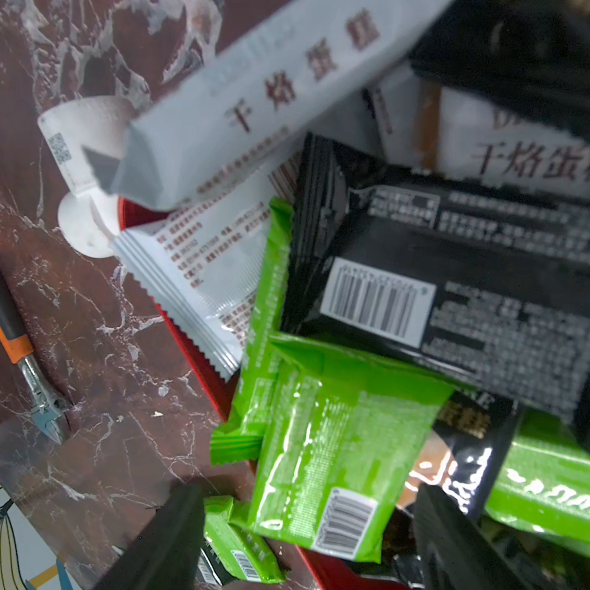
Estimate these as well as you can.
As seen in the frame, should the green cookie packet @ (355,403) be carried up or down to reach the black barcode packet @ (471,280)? up
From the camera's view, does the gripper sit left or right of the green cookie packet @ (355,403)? left
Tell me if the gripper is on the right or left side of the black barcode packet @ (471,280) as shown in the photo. left
